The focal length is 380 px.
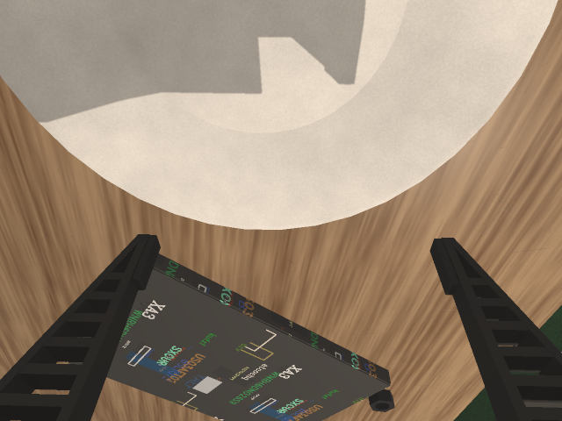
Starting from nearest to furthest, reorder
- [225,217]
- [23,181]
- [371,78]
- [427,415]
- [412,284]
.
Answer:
[371,78] < [225,217] < [23,181] < [412,284] < [427,415]

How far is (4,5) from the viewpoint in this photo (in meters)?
0.140

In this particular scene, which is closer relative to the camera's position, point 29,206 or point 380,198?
point 380,198

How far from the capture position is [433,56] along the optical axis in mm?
150

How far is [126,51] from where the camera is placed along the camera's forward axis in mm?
161

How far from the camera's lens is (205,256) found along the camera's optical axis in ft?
0.788

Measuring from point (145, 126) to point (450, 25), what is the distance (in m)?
0.136

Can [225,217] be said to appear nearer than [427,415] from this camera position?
Yes

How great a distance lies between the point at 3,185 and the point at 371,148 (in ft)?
0.670

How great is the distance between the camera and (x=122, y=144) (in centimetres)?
17.6

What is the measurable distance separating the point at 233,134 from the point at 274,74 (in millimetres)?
35

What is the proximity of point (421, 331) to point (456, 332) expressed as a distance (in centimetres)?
2.4

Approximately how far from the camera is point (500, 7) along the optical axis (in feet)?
0.436

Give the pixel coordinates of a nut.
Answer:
[382,401]

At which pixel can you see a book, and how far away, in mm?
(234,354), 284 mm

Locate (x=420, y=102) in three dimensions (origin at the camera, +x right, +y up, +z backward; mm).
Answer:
(59, 46, -159)

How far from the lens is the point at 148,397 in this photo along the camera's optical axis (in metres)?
0.360

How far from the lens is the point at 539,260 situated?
0.227 metres

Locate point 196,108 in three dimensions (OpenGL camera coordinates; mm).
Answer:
(-40, 48, -176)
